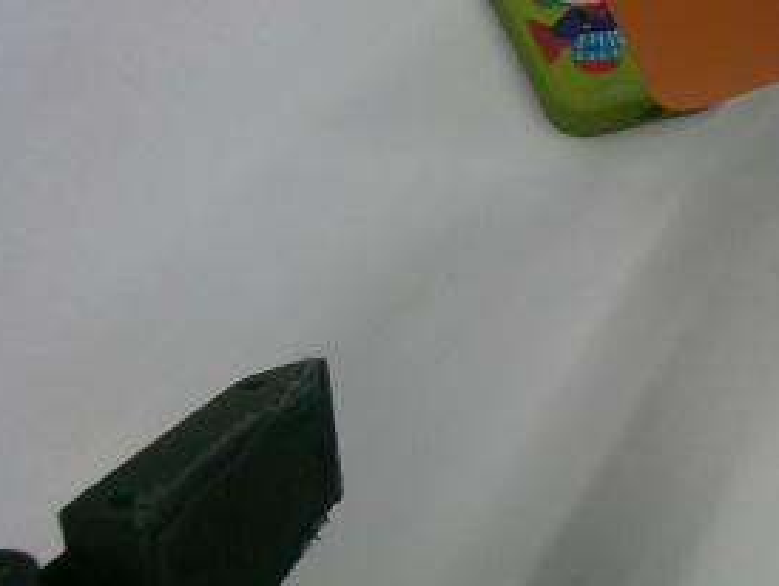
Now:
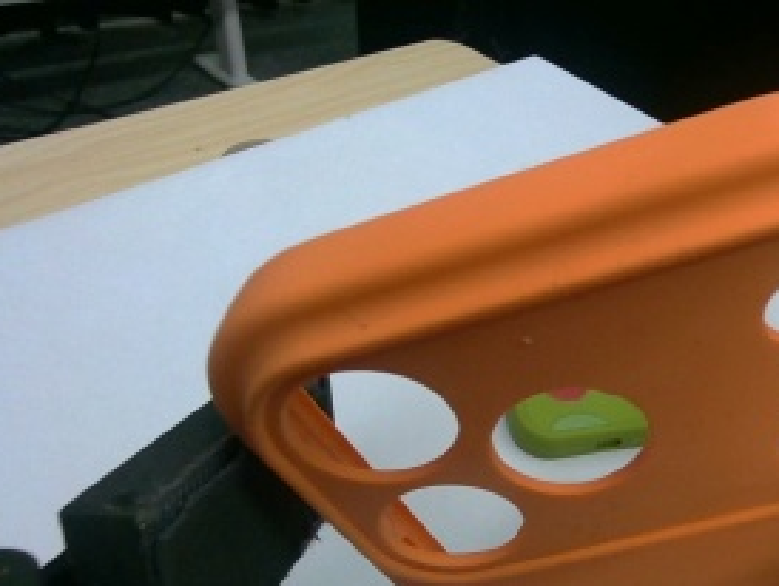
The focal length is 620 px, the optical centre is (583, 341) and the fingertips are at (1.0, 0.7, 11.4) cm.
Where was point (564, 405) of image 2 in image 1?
[596, 78]
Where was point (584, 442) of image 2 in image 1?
[623, 113]
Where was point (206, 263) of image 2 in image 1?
out of view
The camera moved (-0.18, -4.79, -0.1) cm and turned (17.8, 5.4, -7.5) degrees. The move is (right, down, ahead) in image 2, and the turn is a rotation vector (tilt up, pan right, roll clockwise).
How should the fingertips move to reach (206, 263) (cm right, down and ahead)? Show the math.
Match in image 1: out of view, so can't triangulate
Depth by eye ≈ 27.9 cm
Right of the camera ≈ -17.1 cm
Down from the camera ≈ -3.6 cm
From the fingertips = (right, down, depth) - fingertips = (-17.1, -3.6, 27.9) - (1.0, 0.7, 11.4) = (-18.1, -4.3, 16.5) cm
Between the fingers? no
